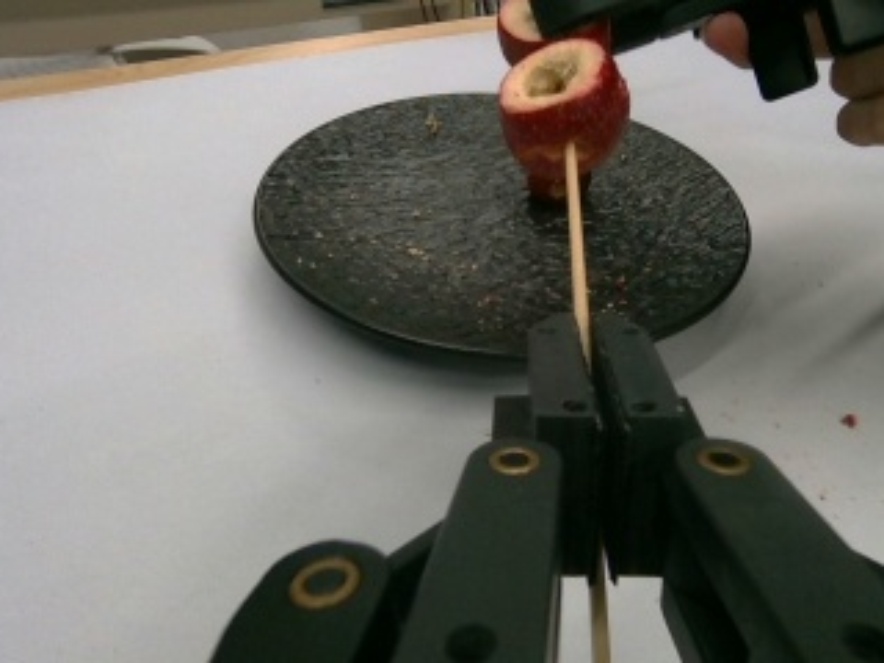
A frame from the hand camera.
Give your best guess for how wide the fruit located at (564, 103) is.
A) 10.0 cm
B) 5.9 cm
C) 3.5 cm
=> C) 3.5 cm
Quick check: how far is the fruit located at (564, 103) from the black round plate located at (407, 233)?
A) 17.8 cm
B) 12.0 cm
=> B) 12.0 cm
Find the depth of the fruit located at (564, 103).
A) 15.0 cm
B) 8.3 cm
=> A) 15.0 cm
